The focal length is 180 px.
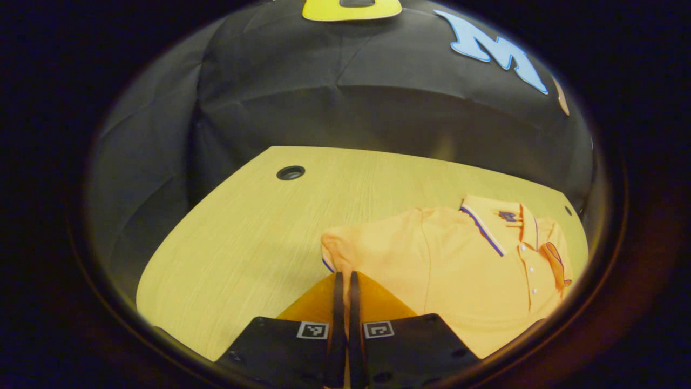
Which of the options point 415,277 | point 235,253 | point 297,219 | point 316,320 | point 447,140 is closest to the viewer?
point 316,320

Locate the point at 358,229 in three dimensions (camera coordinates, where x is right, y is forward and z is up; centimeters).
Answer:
(1.4, 19.3, -3.9)

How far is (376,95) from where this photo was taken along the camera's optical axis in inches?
12.95

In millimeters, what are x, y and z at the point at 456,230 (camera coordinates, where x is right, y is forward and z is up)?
(141, 184, -45)

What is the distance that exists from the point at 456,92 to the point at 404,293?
1.455 feet

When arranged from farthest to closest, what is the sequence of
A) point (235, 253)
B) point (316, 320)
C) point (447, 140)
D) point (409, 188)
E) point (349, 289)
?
point (447, 140) > point (409, 188) > point (235, 253) > point (349, 289) > point (316, 320)

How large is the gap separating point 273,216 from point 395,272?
6.68 inches

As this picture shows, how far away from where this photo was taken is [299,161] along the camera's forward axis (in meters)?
0.360

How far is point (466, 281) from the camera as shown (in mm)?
127

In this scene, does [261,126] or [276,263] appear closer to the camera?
[276,263]

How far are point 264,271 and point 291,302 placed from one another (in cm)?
4.8

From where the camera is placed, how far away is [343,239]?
176 mm

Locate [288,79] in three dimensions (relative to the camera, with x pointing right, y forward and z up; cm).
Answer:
(-15.3, 33.9, 36.7)

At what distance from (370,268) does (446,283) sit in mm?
82

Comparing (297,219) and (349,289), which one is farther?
(297,219)

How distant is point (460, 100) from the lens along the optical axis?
26.6 centimetres

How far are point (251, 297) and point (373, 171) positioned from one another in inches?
11.41

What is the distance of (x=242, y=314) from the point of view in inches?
4.14

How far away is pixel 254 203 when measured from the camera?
0.238 m

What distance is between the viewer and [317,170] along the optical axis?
0.321 meters

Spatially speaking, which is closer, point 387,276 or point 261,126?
point 387,276

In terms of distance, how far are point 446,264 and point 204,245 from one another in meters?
0.298

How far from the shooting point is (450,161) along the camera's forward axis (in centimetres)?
37.2
